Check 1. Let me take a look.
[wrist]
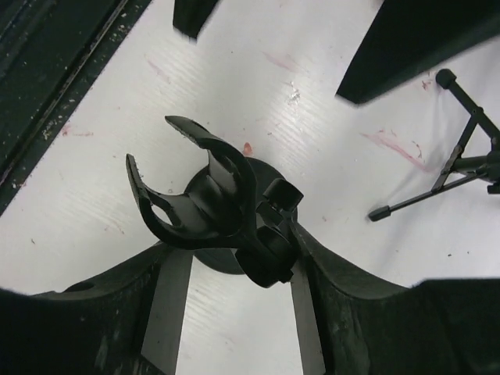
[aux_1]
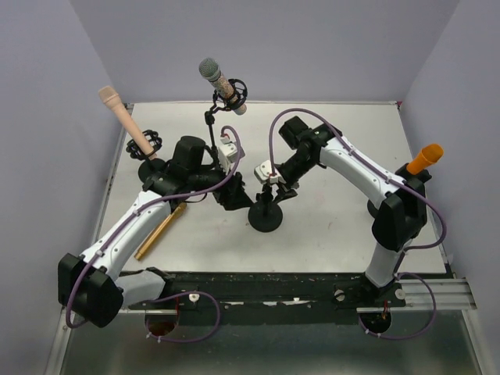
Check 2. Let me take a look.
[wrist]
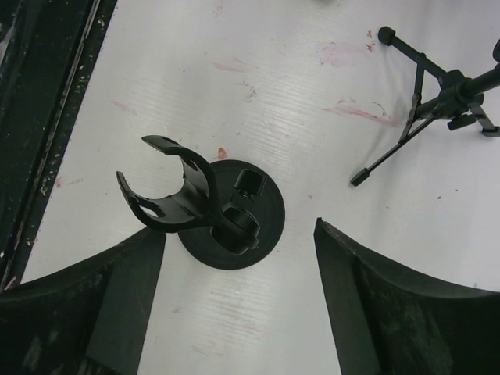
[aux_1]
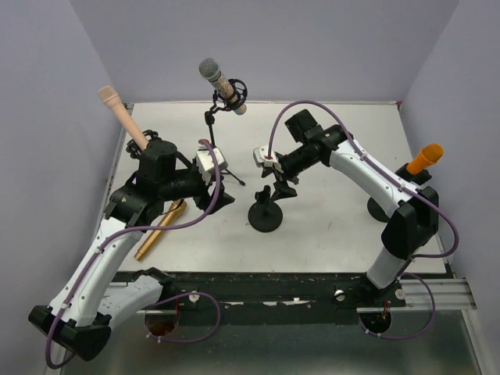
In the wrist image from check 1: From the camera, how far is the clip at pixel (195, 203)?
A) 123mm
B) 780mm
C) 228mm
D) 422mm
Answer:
A)
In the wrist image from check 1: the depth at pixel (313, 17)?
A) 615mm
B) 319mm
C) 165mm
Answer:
B)
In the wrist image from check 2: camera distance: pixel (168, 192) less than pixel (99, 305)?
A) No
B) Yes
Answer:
A)
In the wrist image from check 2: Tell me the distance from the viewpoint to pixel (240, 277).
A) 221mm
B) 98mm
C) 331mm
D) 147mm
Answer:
C)
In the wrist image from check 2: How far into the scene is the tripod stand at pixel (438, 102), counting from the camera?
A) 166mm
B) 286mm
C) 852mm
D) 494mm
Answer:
B)
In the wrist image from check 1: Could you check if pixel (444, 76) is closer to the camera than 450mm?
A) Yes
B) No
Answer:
A)
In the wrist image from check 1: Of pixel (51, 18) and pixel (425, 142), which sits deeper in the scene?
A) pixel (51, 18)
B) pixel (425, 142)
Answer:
B)
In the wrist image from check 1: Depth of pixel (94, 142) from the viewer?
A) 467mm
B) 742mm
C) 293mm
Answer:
C)
